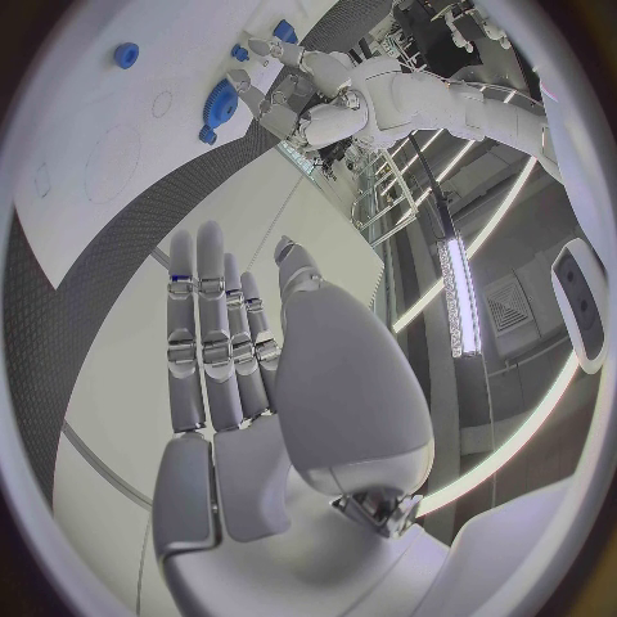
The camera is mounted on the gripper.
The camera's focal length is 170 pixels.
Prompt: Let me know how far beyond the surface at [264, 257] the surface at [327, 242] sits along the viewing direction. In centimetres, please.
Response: 16.7

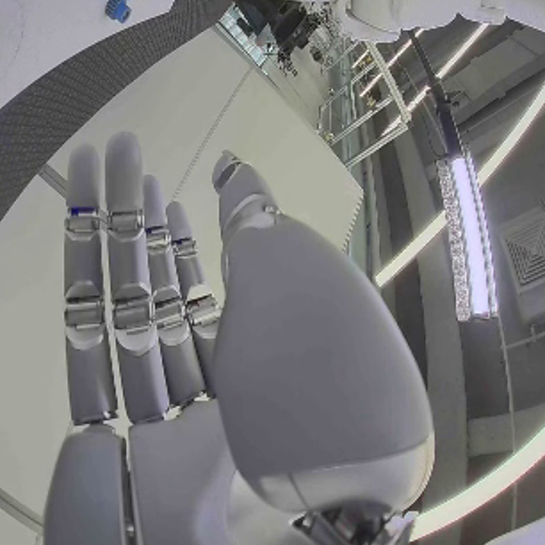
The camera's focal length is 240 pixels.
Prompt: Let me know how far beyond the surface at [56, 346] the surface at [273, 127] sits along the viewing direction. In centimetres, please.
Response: 47.7

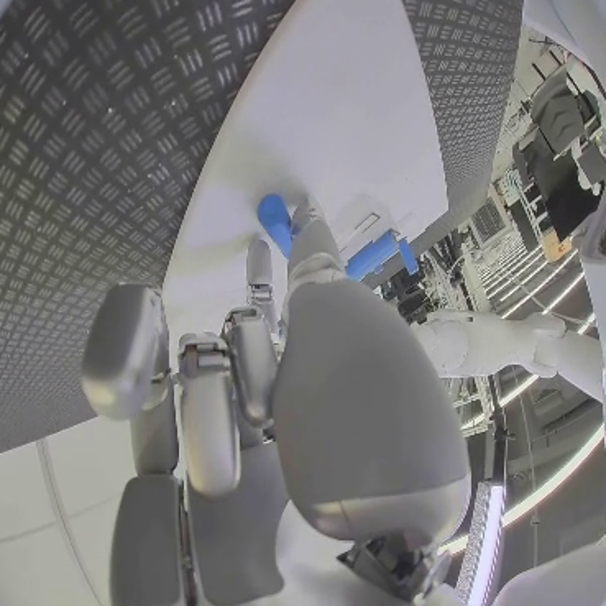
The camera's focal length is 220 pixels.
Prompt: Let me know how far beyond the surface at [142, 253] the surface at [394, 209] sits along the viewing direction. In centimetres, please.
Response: 10.4

